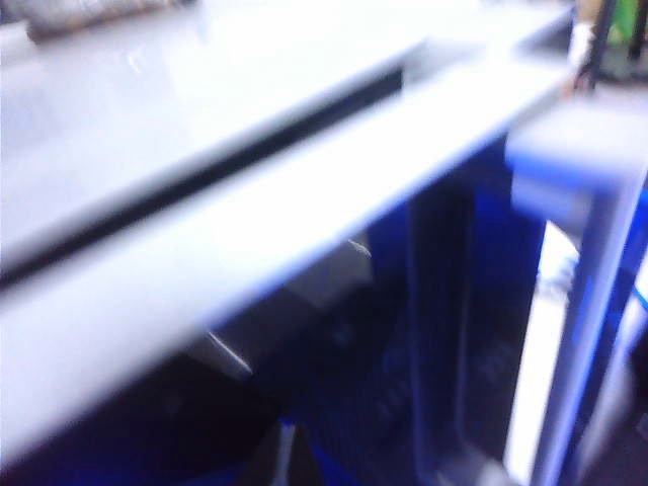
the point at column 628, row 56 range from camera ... 24.6 in
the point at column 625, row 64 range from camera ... 23.7 in
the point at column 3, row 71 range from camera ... 9.0 in
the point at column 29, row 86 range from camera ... 7.8 in
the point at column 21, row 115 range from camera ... 6.6 in
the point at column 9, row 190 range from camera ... 4.6 in
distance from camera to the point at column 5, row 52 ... 9.2 in
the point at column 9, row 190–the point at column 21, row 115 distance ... 2.7 in
